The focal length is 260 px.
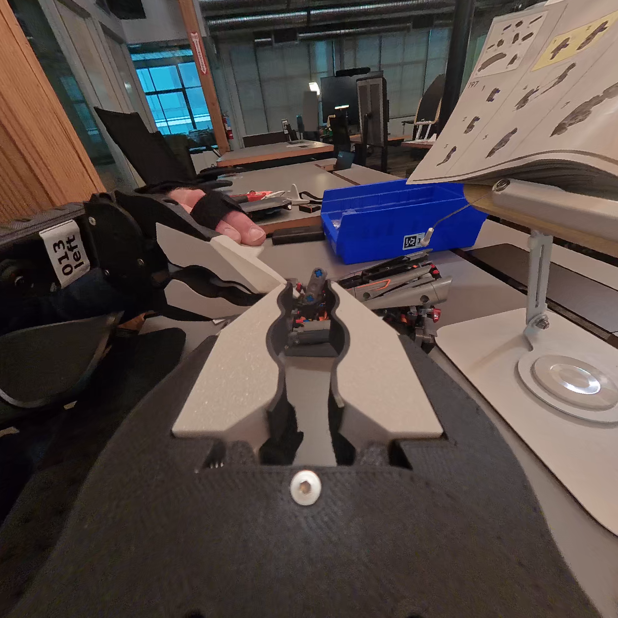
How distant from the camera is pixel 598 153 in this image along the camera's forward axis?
6.32 inches

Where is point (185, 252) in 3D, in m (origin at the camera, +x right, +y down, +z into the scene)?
(-0.081, -0.037, 0.171)

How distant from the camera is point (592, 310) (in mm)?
339

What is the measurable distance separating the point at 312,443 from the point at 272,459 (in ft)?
0.126

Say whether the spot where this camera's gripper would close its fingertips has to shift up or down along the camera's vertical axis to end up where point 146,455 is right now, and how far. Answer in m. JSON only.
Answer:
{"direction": "down", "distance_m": 0.048}

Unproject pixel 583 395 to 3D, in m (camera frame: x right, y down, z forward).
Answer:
(0.249, 0.078, 0.236)

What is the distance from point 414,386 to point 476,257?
512mm

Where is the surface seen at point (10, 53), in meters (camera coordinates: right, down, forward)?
(-0.497, -0.424, 0.431)

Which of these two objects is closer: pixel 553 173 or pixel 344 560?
pixel 344 560

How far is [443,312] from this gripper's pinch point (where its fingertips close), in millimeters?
288

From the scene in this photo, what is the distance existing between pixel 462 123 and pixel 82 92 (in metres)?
4.921

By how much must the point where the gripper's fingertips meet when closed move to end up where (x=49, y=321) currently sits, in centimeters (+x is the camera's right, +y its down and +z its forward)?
(-31.8, 3.0, 16.5)

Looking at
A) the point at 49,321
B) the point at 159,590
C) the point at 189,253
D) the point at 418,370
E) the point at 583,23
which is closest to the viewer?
the point at 159,590

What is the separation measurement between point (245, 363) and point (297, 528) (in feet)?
0.151

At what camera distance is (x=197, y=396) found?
0.233 ft

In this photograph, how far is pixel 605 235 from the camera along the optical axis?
165 mm

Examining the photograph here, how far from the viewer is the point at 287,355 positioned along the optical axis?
0.333 meters

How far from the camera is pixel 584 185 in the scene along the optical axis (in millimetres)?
179

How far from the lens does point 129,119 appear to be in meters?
1.184

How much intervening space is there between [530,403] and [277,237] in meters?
0.549

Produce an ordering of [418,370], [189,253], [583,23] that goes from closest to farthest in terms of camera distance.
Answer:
1. [418,370]
2. [189,253]
3. [583,23]

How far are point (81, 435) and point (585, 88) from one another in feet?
1.676

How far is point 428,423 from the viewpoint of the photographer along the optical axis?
6.5cm

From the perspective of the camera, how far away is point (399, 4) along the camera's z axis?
183.22 inches

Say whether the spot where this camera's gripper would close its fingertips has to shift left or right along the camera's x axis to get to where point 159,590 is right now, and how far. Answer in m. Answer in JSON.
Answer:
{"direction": "left", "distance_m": 0.022}

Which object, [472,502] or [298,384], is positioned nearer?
[472,502]

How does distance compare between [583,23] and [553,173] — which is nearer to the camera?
[553,173]
